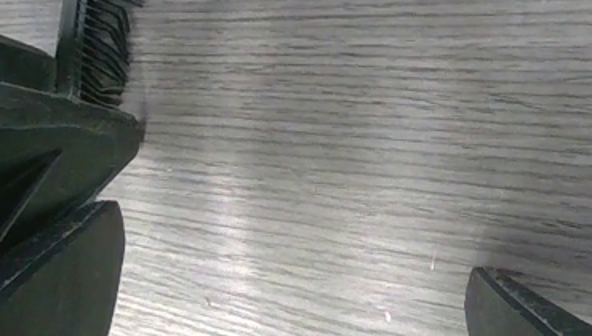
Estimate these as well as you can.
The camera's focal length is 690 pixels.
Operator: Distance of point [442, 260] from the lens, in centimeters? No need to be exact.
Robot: Depth: 16 cm.
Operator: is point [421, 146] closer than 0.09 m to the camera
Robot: no
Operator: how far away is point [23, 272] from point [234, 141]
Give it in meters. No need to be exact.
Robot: I get 0.08 m.
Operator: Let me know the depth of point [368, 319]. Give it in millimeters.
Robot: Approximately 170 mm.
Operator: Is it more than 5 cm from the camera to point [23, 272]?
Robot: yes
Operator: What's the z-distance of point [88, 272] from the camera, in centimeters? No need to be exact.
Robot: Roughly 14 cm from the viewpoint.
